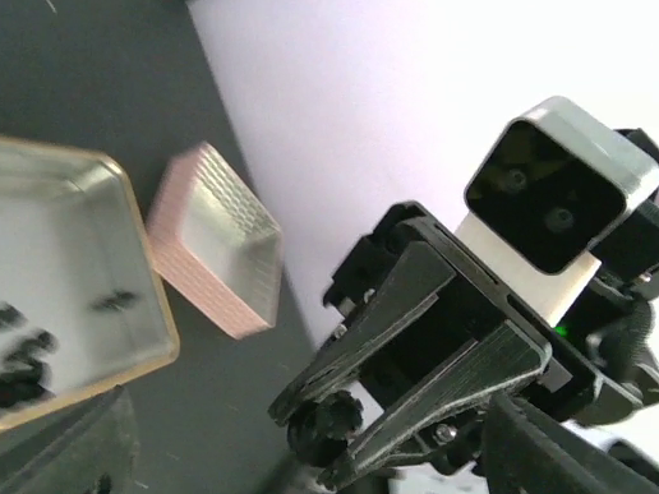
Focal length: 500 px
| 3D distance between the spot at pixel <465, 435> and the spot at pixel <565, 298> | 6.3 centimetres |
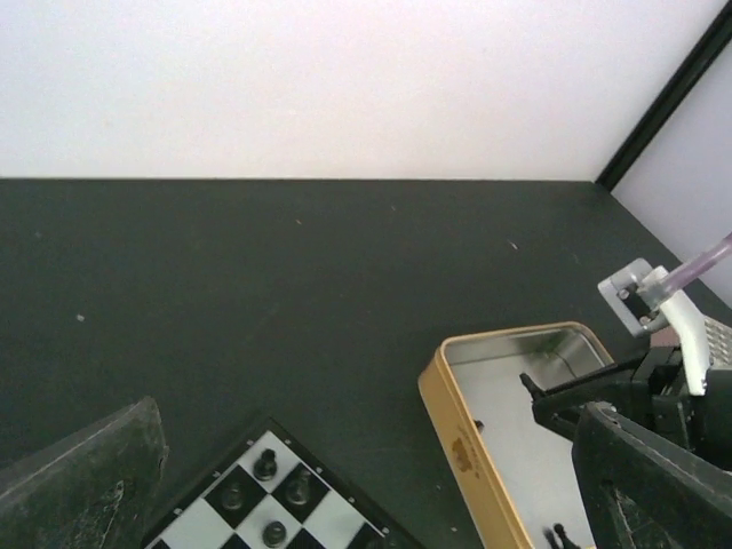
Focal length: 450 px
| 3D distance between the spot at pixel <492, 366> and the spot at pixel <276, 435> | 23.2 centimetres |
